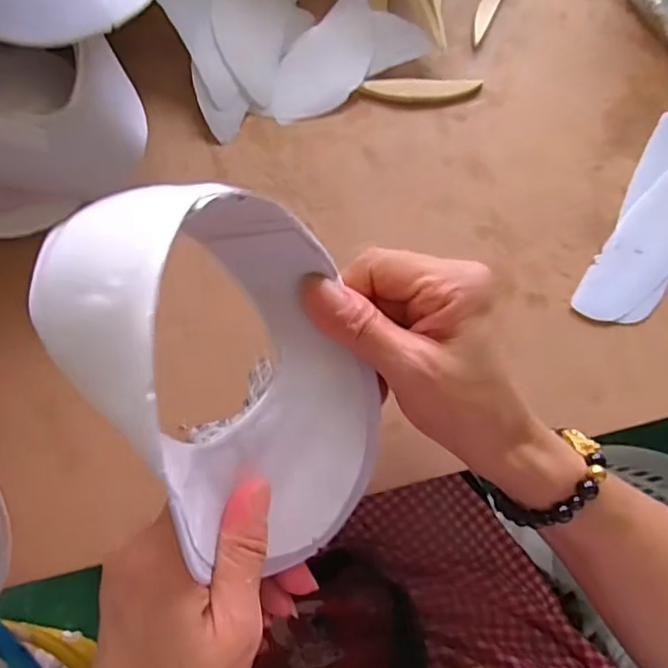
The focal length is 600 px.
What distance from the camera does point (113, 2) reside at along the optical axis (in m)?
0.294

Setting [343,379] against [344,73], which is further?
[344,73]

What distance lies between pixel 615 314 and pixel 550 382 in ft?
0.203

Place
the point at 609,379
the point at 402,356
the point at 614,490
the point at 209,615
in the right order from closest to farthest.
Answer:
the point at 209,615 < the point at 402,356 < the point at 614,490 < the point at 609,379

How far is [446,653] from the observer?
1.282ft

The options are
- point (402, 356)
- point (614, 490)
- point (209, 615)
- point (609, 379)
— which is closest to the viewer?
point (209, 615)

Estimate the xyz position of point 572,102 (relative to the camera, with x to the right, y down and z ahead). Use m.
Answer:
(0.150, -0.147, 0.402)

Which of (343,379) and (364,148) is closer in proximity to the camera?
(343,379)

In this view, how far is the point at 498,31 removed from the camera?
414 mm

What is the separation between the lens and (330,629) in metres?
0.422

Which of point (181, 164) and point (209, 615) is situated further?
point (181, 164)

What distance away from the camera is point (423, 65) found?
403 millimetres

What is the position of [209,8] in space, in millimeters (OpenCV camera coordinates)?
(-78, -201, 374)

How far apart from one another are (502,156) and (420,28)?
0.101 meters

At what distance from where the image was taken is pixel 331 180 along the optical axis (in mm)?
375

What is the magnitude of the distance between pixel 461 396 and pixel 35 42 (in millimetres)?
258

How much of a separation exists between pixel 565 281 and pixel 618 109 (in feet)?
0.417

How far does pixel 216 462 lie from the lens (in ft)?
0.734

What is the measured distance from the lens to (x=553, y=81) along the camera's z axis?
0.404 meters

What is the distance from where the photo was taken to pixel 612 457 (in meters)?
0.911

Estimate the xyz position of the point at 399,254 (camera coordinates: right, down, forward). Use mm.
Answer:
(26, -33, 255)

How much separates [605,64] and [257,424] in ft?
1.127
